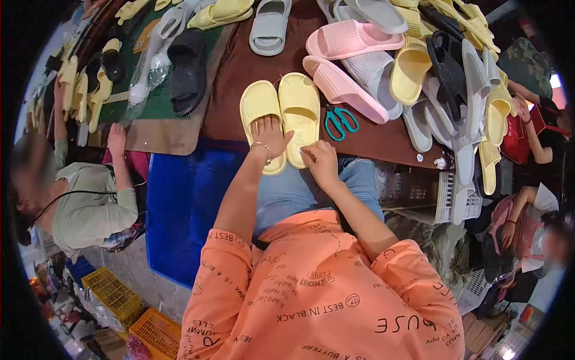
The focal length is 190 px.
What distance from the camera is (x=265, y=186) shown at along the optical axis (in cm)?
46.6

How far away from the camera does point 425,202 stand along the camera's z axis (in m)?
0.975

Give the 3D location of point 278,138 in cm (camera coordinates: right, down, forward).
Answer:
(-3.9, -10.5, 42.6)

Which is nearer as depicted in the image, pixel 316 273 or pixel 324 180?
pixel 316 273

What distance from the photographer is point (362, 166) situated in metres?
0.557

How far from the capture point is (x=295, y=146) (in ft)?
1.519

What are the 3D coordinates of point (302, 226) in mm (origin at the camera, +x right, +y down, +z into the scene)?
(16, 96, 403)

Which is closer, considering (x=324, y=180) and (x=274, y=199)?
(x=324, y=180)

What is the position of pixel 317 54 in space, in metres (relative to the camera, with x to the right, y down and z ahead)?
(0.052, -0.307, 0.363)

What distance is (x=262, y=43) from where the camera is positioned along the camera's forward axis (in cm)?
41.8

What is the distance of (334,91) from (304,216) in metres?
0.295

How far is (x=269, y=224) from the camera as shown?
16.80 inches

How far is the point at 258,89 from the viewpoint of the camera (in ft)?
1.414

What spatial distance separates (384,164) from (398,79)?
630mm

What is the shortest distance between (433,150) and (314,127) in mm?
410

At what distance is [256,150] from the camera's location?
0.368 metres

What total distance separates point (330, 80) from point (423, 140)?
343 millimetres

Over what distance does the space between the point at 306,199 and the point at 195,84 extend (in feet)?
1.482

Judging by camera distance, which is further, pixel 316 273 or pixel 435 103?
pixel 435 103

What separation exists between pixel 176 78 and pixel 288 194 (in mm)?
475

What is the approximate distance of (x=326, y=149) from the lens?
1.391 feet
